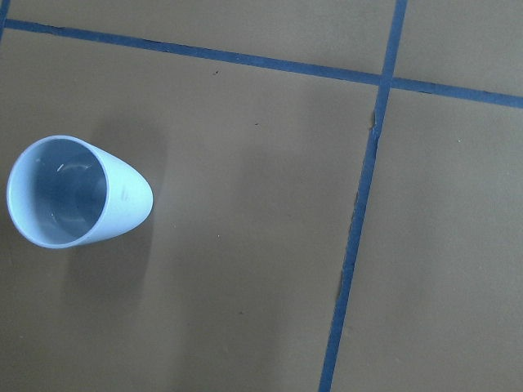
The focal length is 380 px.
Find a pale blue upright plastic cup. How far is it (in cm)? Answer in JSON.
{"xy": [131, 197], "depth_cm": 30.1}
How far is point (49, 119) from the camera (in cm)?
38.0
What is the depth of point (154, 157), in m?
0.365
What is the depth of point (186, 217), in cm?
35.8
